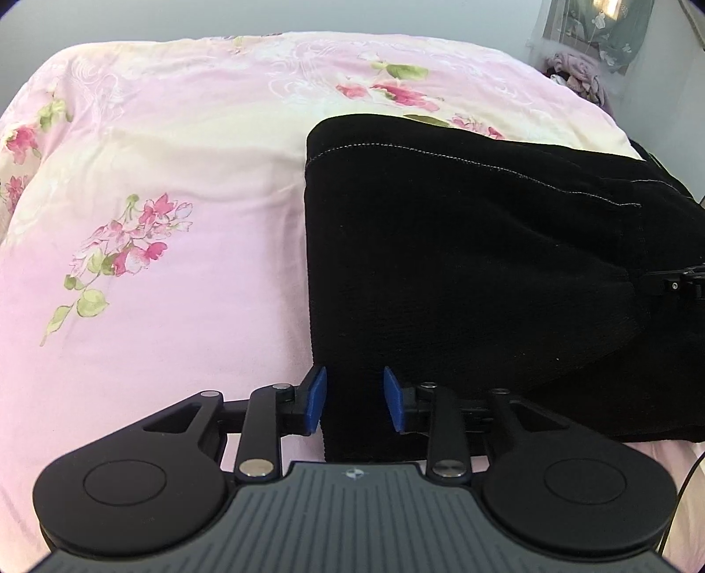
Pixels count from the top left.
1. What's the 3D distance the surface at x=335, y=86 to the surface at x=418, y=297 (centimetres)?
30.2 cm
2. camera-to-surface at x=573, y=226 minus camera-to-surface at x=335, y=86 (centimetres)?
-12.7 cm
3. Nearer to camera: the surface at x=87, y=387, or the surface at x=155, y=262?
the surface at x=87, y=387
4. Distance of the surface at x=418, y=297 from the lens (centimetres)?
16.2 cm
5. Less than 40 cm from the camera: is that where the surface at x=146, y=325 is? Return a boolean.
true
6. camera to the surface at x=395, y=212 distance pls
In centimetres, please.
17.6 cm
